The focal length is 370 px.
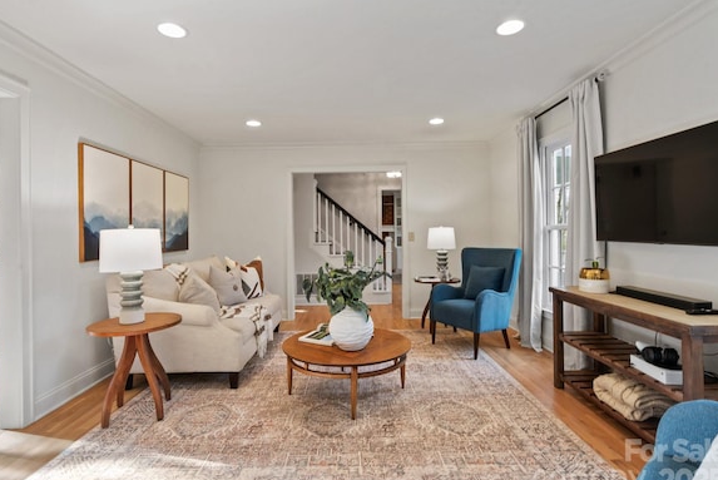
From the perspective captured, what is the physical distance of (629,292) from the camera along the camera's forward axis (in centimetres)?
243

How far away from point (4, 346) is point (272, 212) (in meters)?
3.14

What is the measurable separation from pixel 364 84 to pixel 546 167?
2.15m

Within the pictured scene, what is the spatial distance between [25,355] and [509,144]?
194 inches

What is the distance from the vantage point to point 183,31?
222cm

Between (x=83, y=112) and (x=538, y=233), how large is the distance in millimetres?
4269

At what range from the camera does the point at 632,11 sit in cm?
214

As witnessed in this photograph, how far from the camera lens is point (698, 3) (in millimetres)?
2062

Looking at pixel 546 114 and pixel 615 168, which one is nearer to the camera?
pixel 615 168

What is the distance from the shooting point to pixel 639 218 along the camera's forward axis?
2429mm

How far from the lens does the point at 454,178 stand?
5085 millimetres

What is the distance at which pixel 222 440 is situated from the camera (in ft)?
6.93

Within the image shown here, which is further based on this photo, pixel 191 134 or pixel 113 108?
pixel 191 134

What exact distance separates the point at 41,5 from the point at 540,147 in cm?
409

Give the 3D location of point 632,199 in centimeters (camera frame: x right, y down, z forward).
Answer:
(182, -27, 248)

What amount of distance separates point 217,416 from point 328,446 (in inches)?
32.7

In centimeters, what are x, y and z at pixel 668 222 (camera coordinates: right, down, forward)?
(184, -10, 223)

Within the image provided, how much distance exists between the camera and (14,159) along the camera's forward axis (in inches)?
90.0

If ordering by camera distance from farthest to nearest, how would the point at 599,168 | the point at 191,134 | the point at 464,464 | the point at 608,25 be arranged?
1. the point at 191,134
2. the point at 599,168
3. the point at 608,25
4. the point at 464,464

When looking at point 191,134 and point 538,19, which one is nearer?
point 538,19

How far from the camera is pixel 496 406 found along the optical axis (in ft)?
8.30

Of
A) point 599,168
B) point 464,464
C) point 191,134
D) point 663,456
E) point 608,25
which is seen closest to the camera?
point 663,456

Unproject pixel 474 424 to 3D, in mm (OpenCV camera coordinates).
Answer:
(719, 1153, 2297)
